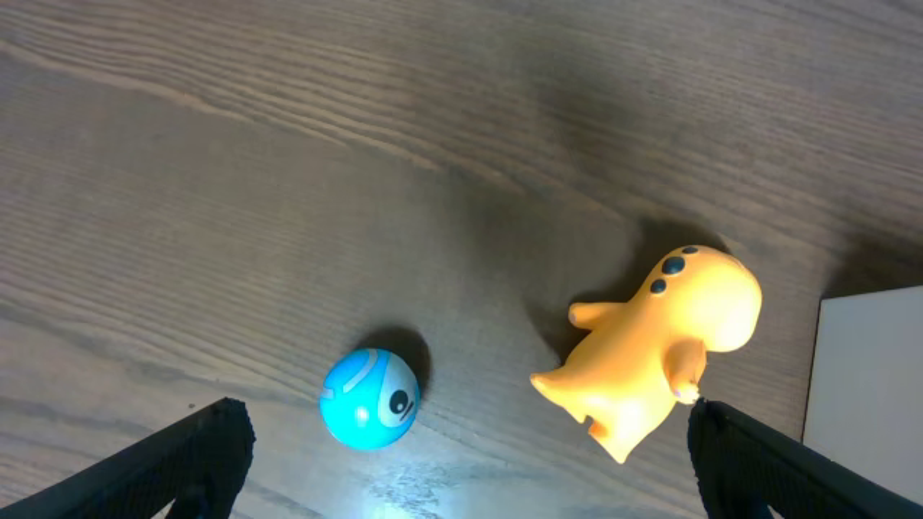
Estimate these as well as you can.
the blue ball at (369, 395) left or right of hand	Left.
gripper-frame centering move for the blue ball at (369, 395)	5.2 centimetres to the left and 11.1 centimetres down.
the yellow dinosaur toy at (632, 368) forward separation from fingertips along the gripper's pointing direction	13.4 centimetres.
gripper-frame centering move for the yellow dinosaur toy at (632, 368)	9.3 centimetres to the right and 9.5 centimetres down.
